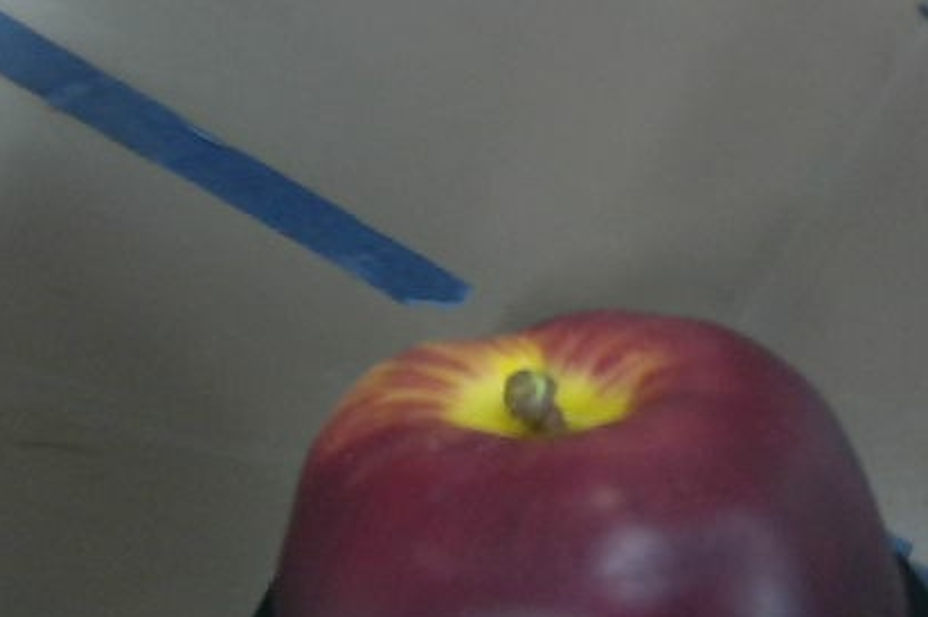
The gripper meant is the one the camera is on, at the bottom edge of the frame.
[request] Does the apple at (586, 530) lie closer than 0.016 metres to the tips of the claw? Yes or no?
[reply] No.
